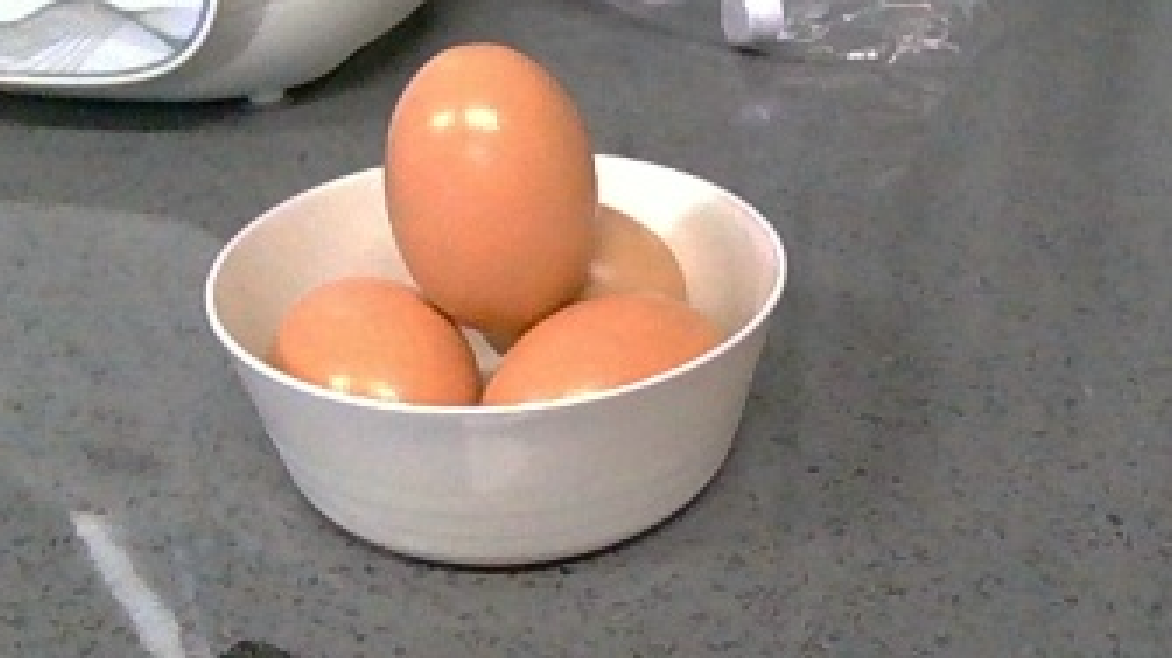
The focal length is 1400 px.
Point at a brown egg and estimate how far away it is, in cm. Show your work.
Pixel: (365, 337)
Edges: (281, 322), (471, 353)
Size in pixels = √((471 − 281)² + (353 − 322)²) = 193 px
Physical size ≈ 3.8 cm
Depth = focal length × physical size ÷ size in pixels = 1400 × 3.8 ÷ 193 = 27.6 cm
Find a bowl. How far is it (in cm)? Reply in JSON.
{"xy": [491, 481], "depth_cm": 25.6}
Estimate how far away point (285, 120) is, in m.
0.489
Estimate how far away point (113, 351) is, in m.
0.352
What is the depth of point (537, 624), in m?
0.266
